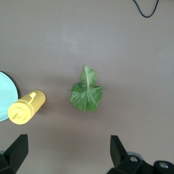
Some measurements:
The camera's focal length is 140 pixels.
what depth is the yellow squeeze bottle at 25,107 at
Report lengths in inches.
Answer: Around 14.4 in
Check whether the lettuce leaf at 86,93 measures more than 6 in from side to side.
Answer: Nope
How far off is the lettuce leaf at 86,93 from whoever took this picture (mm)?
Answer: Around 510 mm
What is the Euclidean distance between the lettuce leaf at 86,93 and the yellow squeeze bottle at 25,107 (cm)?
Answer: Around 22.1 cm
